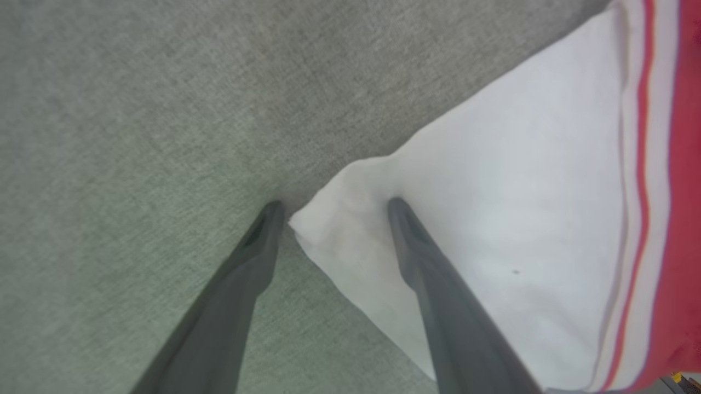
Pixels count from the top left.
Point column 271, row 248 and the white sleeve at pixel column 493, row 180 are 77 millimeters apart.
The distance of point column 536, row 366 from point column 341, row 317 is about 96 millimeters.
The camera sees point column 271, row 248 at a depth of 83 millimeters.
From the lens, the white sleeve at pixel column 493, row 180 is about 91 millimeters away.
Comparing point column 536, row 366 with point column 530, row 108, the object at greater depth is point column 536, row 366.
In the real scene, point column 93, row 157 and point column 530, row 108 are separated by 144 millimeters, point to point.
